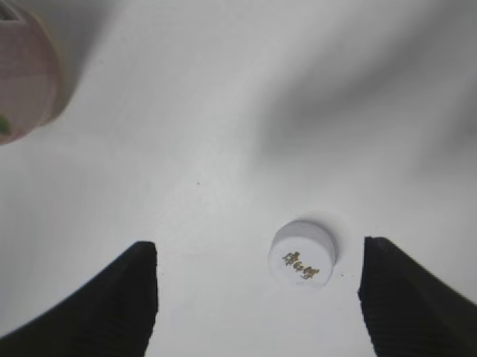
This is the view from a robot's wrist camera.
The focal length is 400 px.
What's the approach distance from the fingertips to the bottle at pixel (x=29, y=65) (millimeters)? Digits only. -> 62
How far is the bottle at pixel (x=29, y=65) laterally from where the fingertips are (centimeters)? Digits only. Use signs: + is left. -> 8.7
